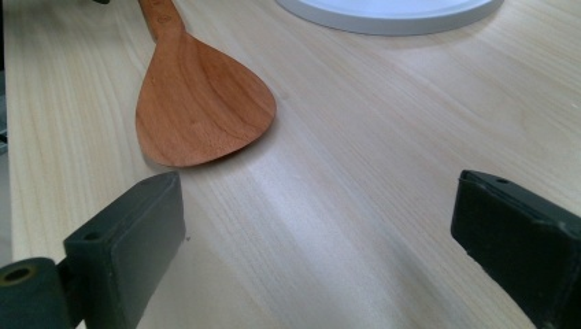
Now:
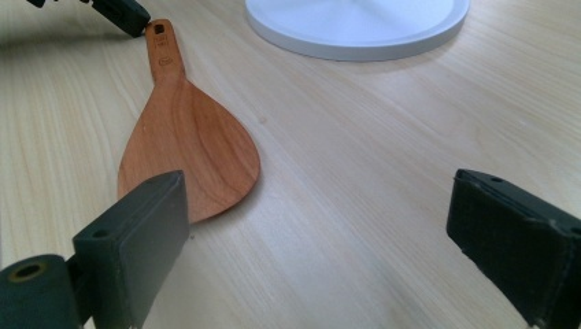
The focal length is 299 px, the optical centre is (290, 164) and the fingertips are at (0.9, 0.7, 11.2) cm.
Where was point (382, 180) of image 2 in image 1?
[416, 164]
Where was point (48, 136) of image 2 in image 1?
[59, 107]
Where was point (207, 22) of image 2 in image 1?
out of view
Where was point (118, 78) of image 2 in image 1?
[131, 48]
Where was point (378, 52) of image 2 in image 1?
[411, 25]
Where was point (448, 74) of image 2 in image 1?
[490, 51]
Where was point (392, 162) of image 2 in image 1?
[426, 145]
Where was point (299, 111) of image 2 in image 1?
[324, 88]
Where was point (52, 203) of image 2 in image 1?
[63, 177]
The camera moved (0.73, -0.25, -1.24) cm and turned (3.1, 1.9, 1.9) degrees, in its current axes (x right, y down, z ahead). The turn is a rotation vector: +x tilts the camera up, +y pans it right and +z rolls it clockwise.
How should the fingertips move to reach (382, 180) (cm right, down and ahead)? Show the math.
Same point in image 1: (416, 164)
Lens distortion: small
Corrected for the turn = (416, 164) rotated by (-3.1, -1.9, -1.9) degrees = (405, 176)
Parallax in x = 405 - 382 = 23 px
Pixels from centre = 405 - 290 = 115 px
Depth = (focal length * move right - pixels from centre * move ahead) / parallax = (299 * 0.73 - 115 * (-1.24)) / 23 = (218.27 - (-142.6)) / 23 = 360.87 / 23 = 15.7 cm
Right of the camera = (x - centre x) * depth / focal length = (382 - 290) * 15.7 / 299 = 4.8 cm
Down from the camera = (y - centre y) * depth / focal length = (180 - 164) * 15.7 / 299 = 0.8 cm
From the fingertips = (right, down, depth) - fingertips = (4.8, 0.8, 15.7) - (0.9, 0.7, 11.2) = (3.9, 0.1, 4.5) cm
Between the fingers? no
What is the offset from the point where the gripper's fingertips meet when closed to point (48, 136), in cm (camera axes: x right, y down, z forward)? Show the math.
Same point in image 1: (59, 107)
Lens distortion: small
Corrected for the turn = (59, 107) rotated by (-3.1, -1.9, -1.9) degrees = (43, 130)
Parallax in y = 130 - 136 = -6 px, too small to triangulate
Depth: about 19.3 cm
Right of the camera: about -15.8 cm
Down from the camera: about -1.8 cm
From the fingertips = (right, down, depth) - fingertips = (-15.8, -1.8, 19.3) - (0.9, 0.7, 11.2) = (-16.7, -2.5, 8.1) cm
Between the fingers? no
